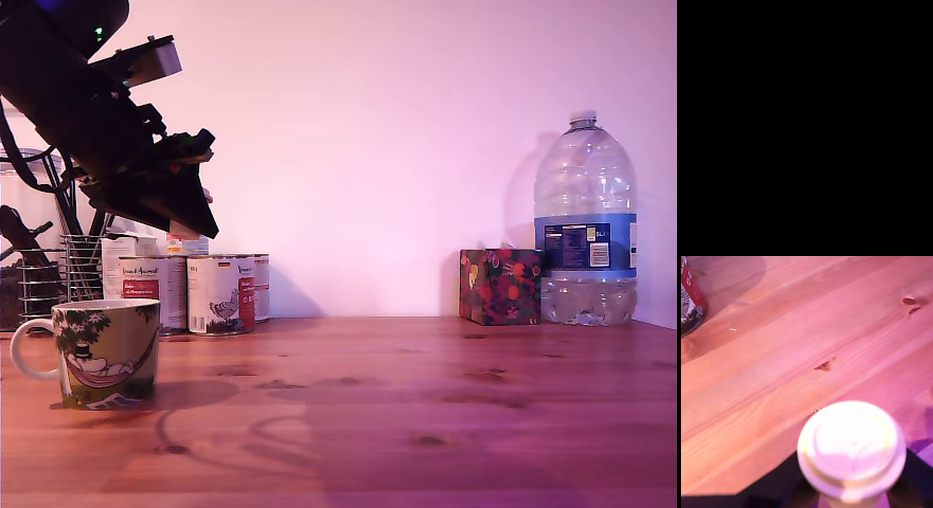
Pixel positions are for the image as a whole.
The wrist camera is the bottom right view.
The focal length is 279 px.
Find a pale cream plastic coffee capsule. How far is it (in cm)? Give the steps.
Pixel: (851, 453)
Edge pixels: (814, 488), (891, 417)
Span in pixels = sqrt((891 - 814)**2 + (488 - 417)**2) = 105 px
Physical span ~ 3.2 cm
Depth = focal length * physical span / span in pixels = 279 * 3.2 / 105 = 8.5 cm
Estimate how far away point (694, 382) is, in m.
0.317
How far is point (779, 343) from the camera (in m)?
0.342
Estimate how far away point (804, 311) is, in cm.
36.8
